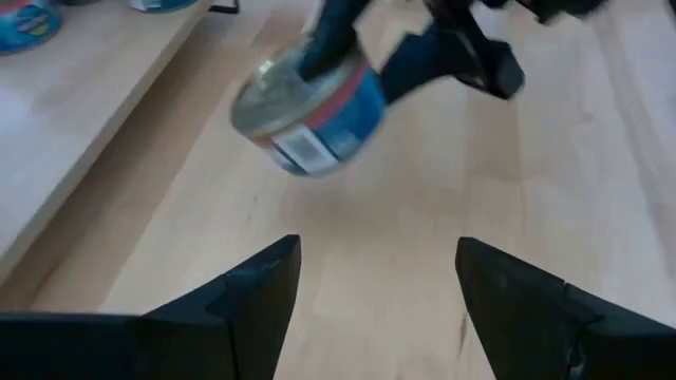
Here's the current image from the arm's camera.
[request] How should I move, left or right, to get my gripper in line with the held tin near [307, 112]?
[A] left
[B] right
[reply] A
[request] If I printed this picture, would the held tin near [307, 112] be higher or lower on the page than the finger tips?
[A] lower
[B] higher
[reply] B
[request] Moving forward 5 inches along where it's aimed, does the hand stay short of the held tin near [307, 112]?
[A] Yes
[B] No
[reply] B
